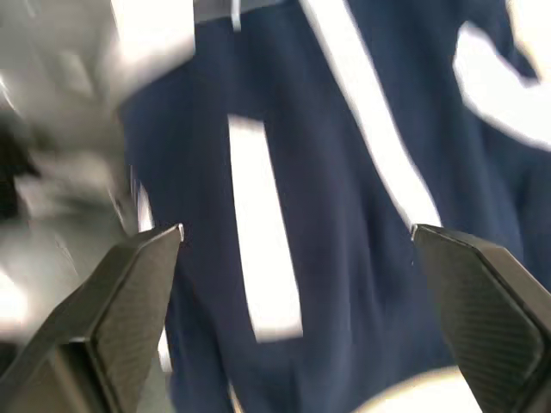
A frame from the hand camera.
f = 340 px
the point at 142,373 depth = 0.073 m
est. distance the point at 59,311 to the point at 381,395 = 0.181 m
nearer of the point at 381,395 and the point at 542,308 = the point at 542,308
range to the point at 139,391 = 0.075 m
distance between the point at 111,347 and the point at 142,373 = 0.017 m
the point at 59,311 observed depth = 0.061 m
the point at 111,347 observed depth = 0.060 m
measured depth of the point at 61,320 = 0.058 m
